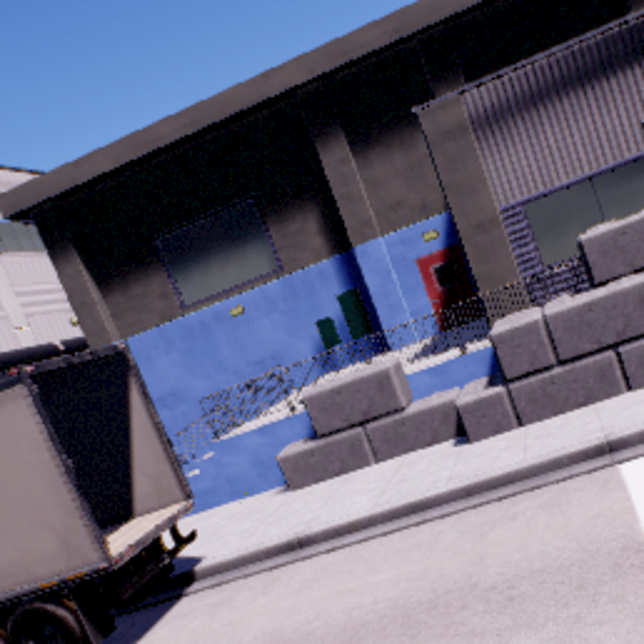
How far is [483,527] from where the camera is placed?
10127 millimetres

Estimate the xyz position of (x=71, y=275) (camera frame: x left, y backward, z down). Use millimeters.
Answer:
(8357, -29001, -1329)

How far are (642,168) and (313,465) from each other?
9.22 m

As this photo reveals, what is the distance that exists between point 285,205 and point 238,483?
1201 centimetres

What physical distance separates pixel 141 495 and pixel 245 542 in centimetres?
189

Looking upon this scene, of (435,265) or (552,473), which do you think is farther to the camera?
(435,265)

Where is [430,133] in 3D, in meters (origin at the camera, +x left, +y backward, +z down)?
(-2.39, -17.53, -3.85)

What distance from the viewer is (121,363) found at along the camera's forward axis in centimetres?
1319

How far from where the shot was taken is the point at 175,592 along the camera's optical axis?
12.7 metres

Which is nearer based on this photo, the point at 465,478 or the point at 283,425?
the point at 465,478

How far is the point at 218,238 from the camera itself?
2816cm

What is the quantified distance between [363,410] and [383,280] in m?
10.8

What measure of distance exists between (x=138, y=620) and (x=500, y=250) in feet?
34.2

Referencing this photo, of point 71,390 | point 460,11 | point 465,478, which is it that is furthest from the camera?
point 460,11

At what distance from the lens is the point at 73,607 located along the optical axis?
36.2 ft

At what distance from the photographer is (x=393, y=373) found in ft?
51.4

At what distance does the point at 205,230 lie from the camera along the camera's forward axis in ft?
92.7

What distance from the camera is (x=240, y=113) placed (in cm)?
2665

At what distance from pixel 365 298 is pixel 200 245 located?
5.92 meters

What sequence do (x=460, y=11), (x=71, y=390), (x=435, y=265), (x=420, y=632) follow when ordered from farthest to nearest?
(x=435, y=265) → (x=460, y=11) → (x=71, y=390) → (x=420, y=632)

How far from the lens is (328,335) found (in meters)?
27.1

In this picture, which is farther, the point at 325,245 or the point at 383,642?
the point at 325,245

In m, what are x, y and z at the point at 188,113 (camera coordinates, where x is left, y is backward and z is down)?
(3.95, -26.85, -6.22)
